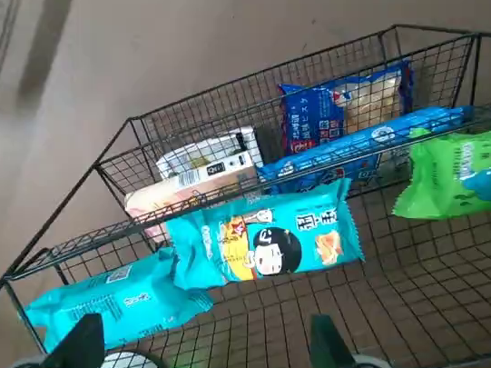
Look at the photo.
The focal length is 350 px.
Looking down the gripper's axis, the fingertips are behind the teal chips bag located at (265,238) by 6 cm.
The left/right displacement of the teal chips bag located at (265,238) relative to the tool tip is 3 cm right.
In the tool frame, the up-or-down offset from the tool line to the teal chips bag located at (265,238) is 2 cm up.
